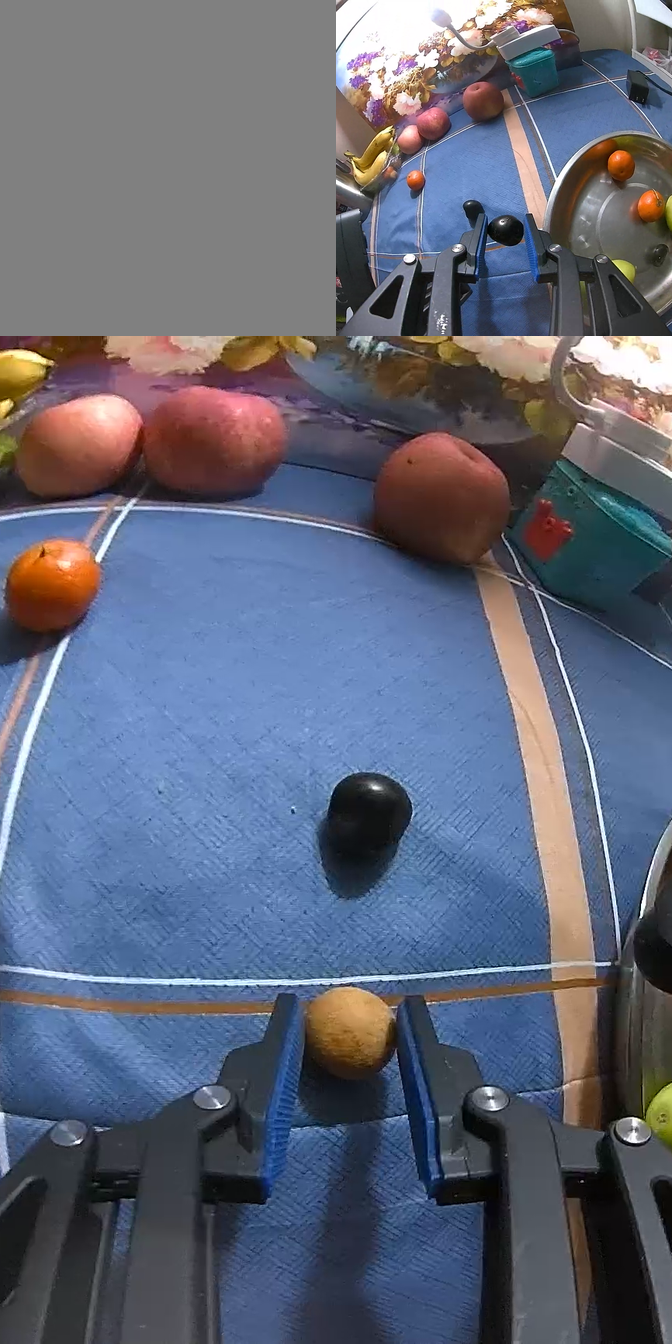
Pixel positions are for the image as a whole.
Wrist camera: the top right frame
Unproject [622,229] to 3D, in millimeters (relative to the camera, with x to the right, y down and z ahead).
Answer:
(139, 69, 136)

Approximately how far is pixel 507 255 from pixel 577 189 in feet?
0.382

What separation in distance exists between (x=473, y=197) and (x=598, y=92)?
29.5cm

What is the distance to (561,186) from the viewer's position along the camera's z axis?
16.0 cm

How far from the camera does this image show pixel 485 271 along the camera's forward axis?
171mm

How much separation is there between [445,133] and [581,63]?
372mm

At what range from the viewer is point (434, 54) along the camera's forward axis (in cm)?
25.3

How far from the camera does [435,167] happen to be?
0.966ft

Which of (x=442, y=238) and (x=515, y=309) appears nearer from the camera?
(x=515, y=309)

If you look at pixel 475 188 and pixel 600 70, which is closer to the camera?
pixel 475 188

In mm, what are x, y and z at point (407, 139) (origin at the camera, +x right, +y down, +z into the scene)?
(-227, -71, 319)

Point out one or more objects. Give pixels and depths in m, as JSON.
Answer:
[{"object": "dark plum", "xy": [505, 230], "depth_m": 0.112}, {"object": "steel bowl", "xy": [559, 201], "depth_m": 0.157}]

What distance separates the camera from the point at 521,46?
8.51 inches

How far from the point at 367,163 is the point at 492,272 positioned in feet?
1.434

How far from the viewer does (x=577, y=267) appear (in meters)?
0.058

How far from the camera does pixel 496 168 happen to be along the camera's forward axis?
237 millimetres

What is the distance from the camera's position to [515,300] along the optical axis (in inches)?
5.49
